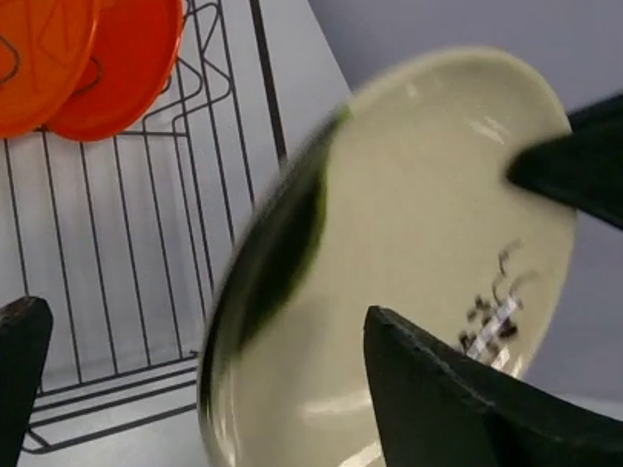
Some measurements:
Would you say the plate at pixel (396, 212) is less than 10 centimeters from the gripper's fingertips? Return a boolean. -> True
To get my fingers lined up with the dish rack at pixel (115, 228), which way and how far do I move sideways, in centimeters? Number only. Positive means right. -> -8.6
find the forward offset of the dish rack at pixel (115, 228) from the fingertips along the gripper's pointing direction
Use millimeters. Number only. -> 236
